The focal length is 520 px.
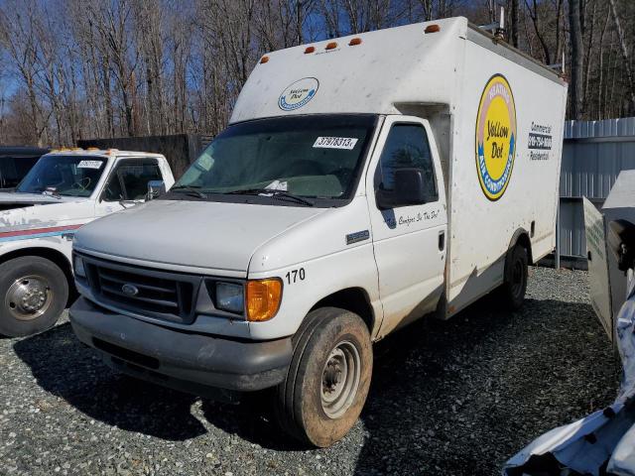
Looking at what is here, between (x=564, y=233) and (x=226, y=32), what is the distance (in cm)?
1356

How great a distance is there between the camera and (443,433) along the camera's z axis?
3.70m

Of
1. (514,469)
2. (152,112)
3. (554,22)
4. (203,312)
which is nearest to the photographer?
(514,469)

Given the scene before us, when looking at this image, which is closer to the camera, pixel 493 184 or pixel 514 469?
pixel 514 469

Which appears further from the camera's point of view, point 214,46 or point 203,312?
point 214,46

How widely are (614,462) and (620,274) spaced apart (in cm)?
316

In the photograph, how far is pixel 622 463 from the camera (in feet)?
5.65

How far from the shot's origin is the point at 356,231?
3496mm

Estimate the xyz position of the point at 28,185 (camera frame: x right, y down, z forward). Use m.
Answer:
(-3.71, -0.67, 6.66)

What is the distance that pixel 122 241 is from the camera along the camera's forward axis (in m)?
3.41

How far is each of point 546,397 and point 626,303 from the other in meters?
1.69

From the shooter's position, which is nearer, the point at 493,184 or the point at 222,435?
the point at 222,435

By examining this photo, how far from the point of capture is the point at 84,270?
149 inches

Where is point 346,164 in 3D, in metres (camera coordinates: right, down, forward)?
(0.21, -0.53, 3.75)

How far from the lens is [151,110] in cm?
2389

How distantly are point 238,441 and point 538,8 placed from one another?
30721 millimetres

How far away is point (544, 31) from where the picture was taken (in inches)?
1172

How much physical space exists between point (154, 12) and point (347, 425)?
21792 millimetres

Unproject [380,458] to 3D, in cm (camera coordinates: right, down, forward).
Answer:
(41, 145, 341)

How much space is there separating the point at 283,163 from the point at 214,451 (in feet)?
6.96

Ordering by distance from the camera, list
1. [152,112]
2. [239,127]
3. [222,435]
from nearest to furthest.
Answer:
1. [222,435]
2. [239,127]
3. [152,112]

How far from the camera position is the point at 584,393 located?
422cm

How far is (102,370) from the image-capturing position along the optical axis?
4.75 meters
